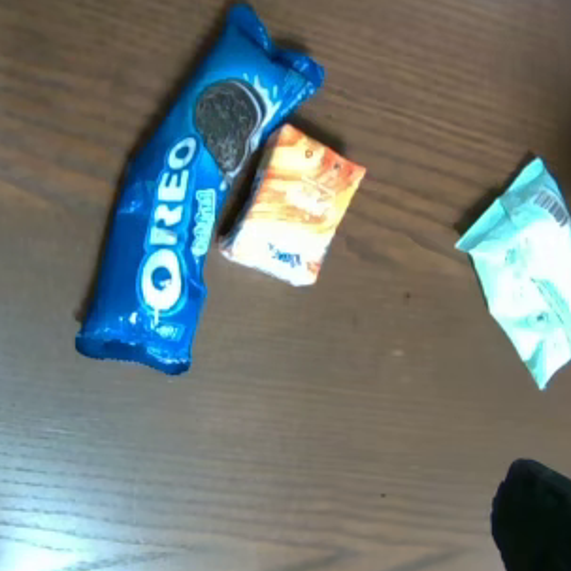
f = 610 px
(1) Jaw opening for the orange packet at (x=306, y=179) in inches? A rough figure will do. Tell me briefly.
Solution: Around 2 inches, I'd say.
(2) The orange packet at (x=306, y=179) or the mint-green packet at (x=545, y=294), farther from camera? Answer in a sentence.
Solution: I think the mint-green packet.
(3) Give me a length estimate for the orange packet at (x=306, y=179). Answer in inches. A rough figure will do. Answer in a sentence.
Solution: I'd put the orange packet at (x=306, y=179) at 3 inches.
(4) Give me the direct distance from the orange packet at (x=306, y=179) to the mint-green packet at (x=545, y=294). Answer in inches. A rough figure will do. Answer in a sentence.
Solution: The distance is about 7 inches.
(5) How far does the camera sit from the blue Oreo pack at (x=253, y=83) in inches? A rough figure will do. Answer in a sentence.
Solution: The camera is 12 inches from the blue Oreo pack at (x=253, y=83).
